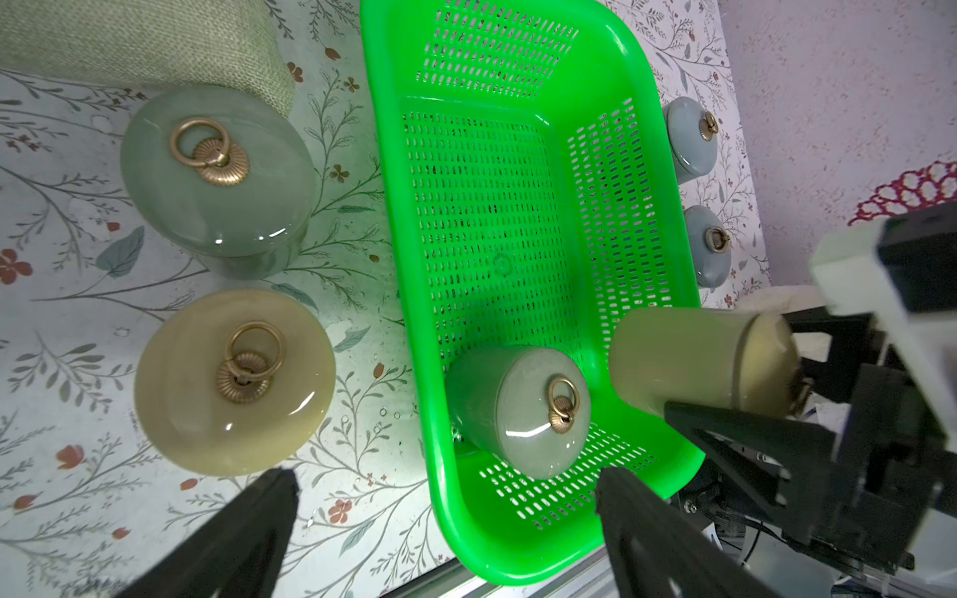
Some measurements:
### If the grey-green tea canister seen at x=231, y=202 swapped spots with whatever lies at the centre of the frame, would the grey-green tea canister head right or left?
right

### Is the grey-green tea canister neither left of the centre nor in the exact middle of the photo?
no

